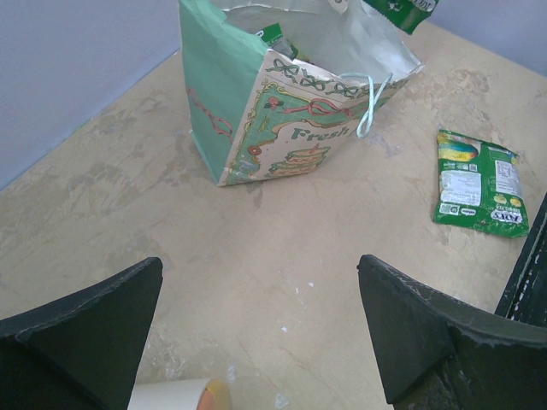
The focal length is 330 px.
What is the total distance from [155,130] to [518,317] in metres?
0.628

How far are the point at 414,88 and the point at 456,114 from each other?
92mm

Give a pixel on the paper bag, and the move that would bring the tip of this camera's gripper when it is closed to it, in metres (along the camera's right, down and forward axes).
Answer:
[282, 129], offset (0.014, -0.119, 0.249)

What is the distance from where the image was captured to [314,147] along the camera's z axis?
44.3 cm

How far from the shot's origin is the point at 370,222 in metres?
0.514

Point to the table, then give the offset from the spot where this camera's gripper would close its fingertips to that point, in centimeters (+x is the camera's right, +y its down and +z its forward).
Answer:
(102,205), offset (-26.2, -2.9, 36.3)

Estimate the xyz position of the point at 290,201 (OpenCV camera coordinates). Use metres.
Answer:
(0.019, -0.011, 0.525)

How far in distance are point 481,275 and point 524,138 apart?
28.8cm

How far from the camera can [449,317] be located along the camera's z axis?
0.078 m

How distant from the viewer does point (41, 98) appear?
50.7 cm

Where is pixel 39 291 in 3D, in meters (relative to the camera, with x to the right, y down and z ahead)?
(-0.329, 0.116, 0.454)

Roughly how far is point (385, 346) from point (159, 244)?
42.9 cm

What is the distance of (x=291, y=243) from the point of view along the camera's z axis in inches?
19.55

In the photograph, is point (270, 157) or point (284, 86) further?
point (270, 157)

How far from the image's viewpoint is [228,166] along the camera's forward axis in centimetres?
47.8

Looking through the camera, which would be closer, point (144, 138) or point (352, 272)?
point (352, 272)

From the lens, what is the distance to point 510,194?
19.90 inches

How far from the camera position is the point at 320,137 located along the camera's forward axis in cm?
42.4
